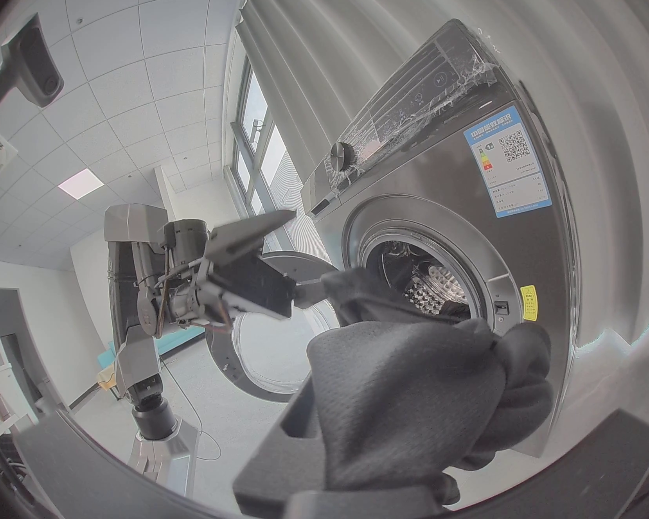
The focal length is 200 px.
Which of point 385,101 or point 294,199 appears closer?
point 385,101

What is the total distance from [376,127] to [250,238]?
275 mm

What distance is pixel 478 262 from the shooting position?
241mm

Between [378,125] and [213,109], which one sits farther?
[213,109]

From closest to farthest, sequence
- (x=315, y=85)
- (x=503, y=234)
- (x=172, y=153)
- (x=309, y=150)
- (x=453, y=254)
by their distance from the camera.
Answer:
1. (x=503, y=234)
2. (x=453, y=254)
3. (x=315, y=85)
4. (x=309, y=150)
5. (x=172, y=153)

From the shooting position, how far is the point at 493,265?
0.721 feet

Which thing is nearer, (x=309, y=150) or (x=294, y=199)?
(x=309, y=150)

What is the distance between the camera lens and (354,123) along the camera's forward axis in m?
0.317

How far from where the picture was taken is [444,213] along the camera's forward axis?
25.5 centimetres

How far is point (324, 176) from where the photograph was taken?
1.530 feet

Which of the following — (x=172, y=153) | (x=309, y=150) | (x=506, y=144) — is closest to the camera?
(x=506, y=144)

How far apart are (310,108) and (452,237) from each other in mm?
1098

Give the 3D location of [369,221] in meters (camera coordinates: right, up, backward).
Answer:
(0.096, 0.080, -0.420)

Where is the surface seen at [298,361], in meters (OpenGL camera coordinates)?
(-0.075, -0.286, -0.534)

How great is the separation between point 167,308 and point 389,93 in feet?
1.348

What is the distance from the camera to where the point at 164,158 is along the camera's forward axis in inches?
98.06

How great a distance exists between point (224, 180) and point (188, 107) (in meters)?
1.924

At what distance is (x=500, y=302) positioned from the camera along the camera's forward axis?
228 millimetres

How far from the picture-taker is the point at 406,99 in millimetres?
210

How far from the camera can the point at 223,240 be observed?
0.132m

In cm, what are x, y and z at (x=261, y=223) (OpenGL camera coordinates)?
(-4.1, 2.3, -12.7)

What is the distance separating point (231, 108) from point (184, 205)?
2131 millimetres

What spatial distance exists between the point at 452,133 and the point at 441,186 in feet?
0.234
